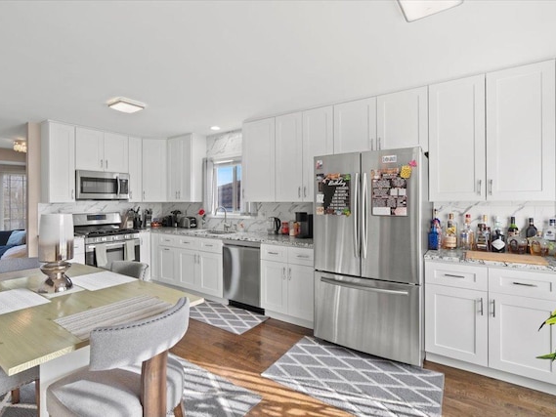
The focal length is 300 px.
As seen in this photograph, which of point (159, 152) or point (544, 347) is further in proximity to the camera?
point (159, 152)

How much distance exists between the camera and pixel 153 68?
2404 mm

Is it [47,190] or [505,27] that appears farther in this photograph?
[47,190]

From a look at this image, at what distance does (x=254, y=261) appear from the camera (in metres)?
3.52

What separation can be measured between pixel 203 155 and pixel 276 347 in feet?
10.3

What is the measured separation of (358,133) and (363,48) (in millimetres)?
1064

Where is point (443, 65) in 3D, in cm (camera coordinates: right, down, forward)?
(129, -112, 244)

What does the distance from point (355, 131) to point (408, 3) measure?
5.04ft

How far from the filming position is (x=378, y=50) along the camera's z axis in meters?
2.18

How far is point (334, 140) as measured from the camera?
325 centimetres

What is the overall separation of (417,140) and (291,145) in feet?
4.36

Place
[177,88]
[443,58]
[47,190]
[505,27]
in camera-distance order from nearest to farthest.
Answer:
[505,27] < [443,58] < [177,88] < [47,190]

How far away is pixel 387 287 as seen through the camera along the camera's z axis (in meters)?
2.52

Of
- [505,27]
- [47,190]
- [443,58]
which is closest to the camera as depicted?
[505,27]

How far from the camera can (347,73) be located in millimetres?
2555

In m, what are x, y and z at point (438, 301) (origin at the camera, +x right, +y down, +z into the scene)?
(1.27, 0.74, 2.47)

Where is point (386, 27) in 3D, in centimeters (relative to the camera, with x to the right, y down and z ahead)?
(66, -111, 189)

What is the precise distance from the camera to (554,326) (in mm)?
2093

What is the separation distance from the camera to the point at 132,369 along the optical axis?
1.44m

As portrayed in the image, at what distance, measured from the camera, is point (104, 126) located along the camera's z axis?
4.14m

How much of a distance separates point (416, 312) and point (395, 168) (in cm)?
114

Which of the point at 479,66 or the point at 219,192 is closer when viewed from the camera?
the point at 479,66

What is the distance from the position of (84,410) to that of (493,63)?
3.33 metres
